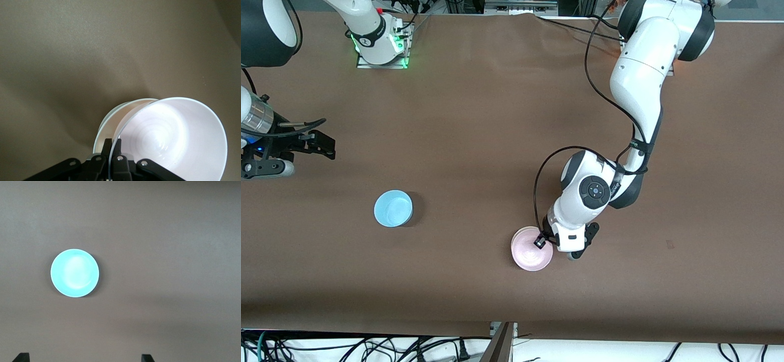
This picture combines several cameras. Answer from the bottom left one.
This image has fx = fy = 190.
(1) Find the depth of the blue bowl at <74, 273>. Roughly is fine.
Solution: 50 cm.
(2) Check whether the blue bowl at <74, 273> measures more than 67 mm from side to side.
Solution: yep
